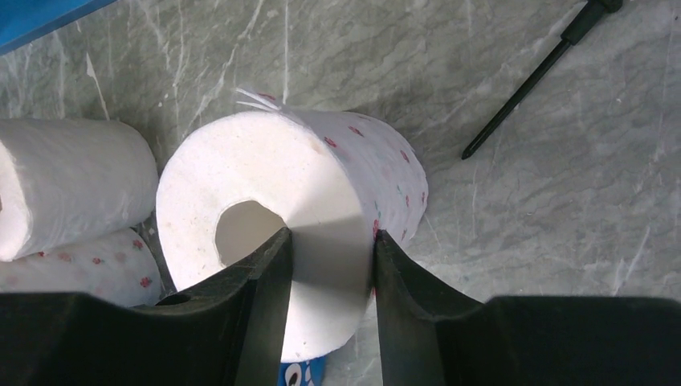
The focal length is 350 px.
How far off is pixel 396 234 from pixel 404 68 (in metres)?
0.111

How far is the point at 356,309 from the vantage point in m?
0.135

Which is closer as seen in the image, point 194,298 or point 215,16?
point 194,298

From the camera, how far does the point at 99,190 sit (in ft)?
0.882

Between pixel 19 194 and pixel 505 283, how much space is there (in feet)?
1.059

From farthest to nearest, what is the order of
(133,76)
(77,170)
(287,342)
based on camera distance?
(133,76) > (77,170) > (287,342)

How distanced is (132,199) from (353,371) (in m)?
0.235

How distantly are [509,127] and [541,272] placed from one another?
0.092 meters

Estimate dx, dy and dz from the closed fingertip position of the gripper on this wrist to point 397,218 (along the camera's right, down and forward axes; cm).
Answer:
(3.0, -0.6, 2.1)

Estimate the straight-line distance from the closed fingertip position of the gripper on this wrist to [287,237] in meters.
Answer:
0.026

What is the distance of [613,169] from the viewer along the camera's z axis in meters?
0.192

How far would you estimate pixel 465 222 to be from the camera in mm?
227

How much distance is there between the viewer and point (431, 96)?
220 millimetres

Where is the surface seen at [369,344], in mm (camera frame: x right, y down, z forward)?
(18, 119, 270)

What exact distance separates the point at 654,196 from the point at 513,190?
2.75 inches

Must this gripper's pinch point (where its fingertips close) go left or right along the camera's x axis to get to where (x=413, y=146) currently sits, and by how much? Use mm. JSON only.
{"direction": "right", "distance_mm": 50}

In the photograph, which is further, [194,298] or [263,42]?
[263,42]

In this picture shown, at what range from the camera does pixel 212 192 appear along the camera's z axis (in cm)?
14.8

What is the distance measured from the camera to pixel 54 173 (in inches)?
9.49

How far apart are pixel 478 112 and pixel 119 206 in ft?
0.941

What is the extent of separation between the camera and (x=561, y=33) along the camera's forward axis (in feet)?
0.620

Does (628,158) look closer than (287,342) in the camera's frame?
No

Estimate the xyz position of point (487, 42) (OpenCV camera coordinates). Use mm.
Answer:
(82, -87, 203)

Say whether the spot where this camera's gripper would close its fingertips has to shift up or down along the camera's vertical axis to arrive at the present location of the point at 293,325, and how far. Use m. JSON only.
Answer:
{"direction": "down", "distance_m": 0.037}

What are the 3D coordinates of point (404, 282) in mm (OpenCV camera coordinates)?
(14, 23, 87)

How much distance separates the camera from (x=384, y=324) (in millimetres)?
99

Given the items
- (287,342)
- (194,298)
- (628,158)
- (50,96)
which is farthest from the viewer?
(50,96)
